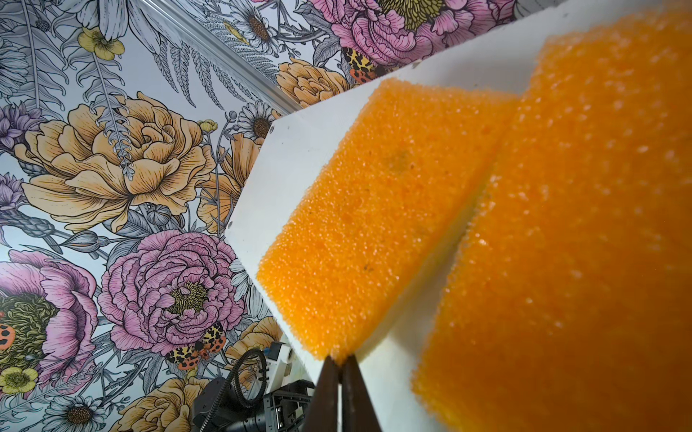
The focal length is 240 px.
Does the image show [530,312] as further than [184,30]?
No

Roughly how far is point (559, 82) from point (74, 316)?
878 mm

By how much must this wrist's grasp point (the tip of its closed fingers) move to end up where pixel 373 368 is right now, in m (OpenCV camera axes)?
(0.016, 0.008, 0.014)

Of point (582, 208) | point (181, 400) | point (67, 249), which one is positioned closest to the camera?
point (582, 208)

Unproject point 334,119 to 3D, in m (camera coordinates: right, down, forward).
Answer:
(-0.005, -0.097, 0.232)

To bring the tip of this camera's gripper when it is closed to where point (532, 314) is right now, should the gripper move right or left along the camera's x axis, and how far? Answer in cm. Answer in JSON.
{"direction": "right", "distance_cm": 4.9}

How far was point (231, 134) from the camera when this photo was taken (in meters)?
0.685

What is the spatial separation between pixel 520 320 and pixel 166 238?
76.7cm

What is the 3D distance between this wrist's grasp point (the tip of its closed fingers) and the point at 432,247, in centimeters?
5.6

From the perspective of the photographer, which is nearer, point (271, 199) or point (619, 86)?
point (619, 86)

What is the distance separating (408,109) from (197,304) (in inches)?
31.17

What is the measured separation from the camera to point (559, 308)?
58mm

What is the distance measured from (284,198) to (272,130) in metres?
0.189

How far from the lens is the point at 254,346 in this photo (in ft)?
2.717

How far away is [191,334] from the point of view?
0.712m

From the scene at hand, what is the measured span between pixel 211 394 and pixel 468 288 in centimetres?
52.0

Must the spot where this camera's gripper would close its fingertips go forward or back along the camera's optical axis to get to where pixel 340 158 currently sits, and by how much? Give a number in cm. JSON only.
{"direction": "forward", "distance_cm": 2.6}

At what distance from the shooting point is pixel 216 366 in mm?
767

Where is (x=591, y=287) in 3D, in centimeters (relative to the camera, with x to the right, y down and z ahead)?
(5.8, 1.3, 5.5)

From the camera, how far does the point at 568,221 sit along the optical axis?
0.061m

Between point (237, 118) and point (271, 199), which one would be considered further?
point (237, 118)

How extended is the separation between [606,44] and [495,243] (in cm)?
5.8

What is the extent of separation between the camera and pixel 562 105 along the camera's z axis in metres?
0.068

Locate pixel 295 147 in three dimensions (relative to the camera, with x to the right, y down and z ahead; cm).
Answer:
(-5.3, -9.1, 29.0)

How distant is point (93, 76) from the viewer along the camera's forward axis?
52.1cm

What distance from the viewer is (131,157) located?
576 mm

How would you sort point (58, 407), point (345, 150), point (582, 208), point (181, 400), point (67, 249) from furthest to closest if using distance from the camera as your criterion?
point (181, 400)
point (58, 407)
point (67, 249)
point (345, 150)
point (582, 208)
